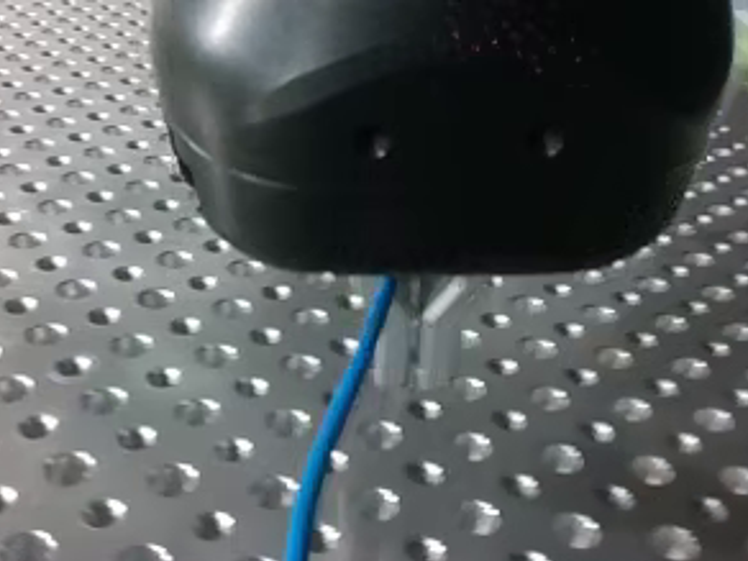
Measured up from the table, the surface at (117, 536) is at 0.0 inches.
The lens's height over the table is 4.6 inches.
